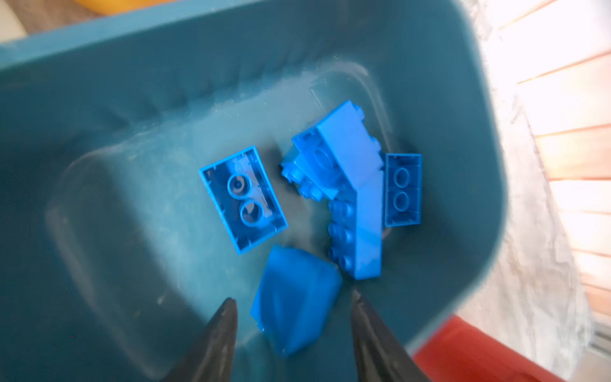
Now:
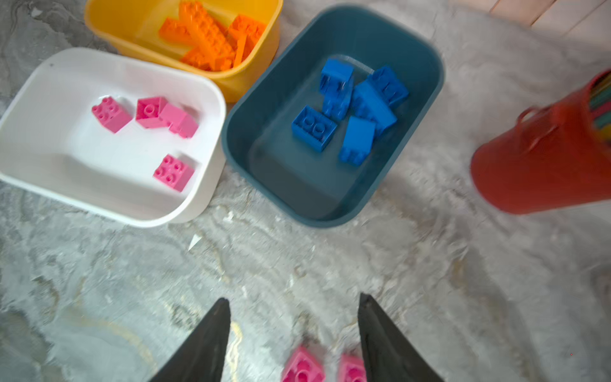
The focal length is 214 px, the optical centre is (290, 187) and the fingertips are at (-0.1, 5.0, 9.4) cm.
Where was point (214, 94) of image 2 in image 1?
out of view
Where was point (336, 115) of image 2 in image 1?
[302, 192]
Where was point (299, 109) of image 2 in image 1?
[237, 145]
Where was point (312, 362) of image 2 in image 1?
out of view
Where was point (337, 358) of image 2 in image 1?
out of view
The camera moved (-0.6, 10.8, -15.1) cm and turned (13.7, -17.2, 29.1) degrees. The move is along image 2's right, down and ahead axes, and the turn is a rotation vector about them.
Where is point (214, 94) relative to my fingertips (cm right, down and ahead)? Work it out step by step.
In image 1: out of view, so can't triangulate
Depth: about 23.5 cm
Right of the camera: about -8.3 cm
Down from the camera: about -9.7 cm
Offset = (right, down, depth) - fingertips = (-8.3, -9.7, 23.5) - (-0.1, 5.0, 9.4) = (-8.2, -14.7, 14.1) cm
Would closing now pinch that exact spot? no
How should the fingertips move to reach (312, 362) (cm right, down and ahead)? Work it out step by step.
In image 1: out of view, so can't triangulate
Depth: about 20.4 cm
Right of the camera: about 2.2 cm
Down from the camera: about 15.6 cm
Offset = (right, down, depth) - fingertips = (2.2, 15.6, 20.4) - (-0.1, 5.0, 9.4) = (2.3, 10.6, 11.0) cm
Would closing now pinch that exact spot? no
